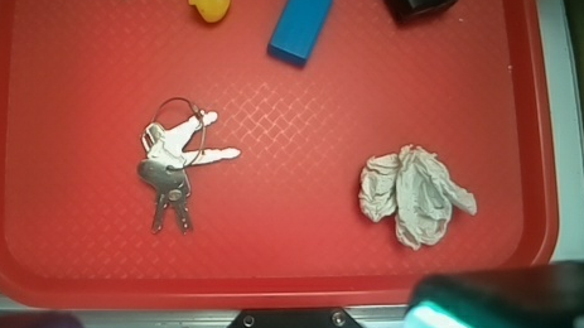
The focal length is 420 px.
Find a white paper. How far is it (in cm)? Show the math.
Position in the image: (418, 194)
Edges: (374, 156), (446, 233)
Size in pixels = √((446 - 374)² + (233 - 156)²) = 105 px
Physical size ≈ 7.3 cm
Depth = focal length × physical size / size in pixels = 420 × 7.3 / 105 = 29.2 cm
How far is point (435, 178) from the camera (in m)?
0.27
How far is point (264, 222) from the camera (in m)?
0.30
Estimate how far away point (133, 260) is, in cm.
29.3
